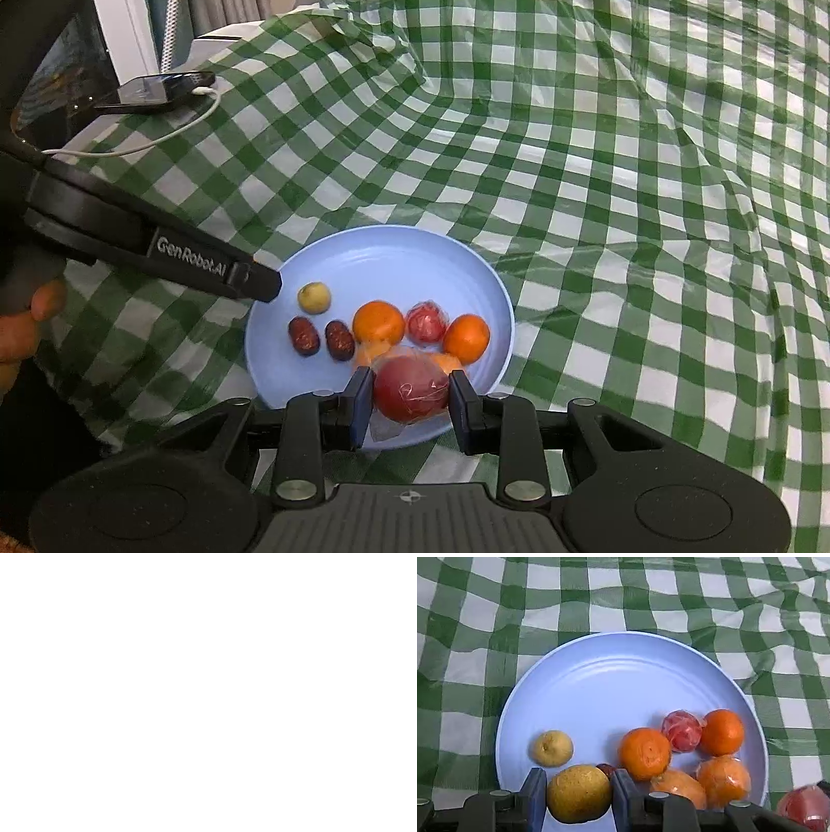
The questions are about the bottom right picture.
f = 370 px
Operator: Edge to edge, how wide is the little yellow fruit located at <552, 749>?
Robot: ~3.2 centimetres
